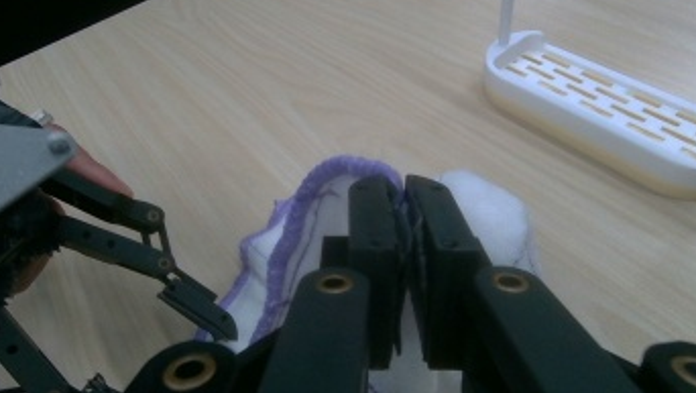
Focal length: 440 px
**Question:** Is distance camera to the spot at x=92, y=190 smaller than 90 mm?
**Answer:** no

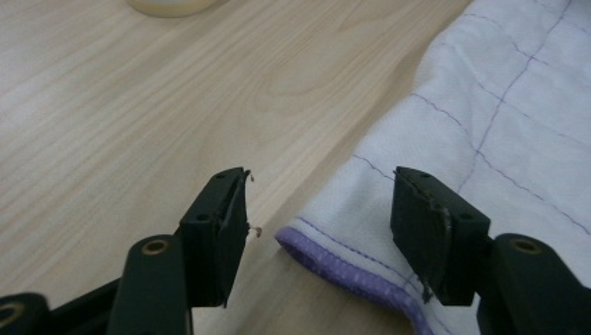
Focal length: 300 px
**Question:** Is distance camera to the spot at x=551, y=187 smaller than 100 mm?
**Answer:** no

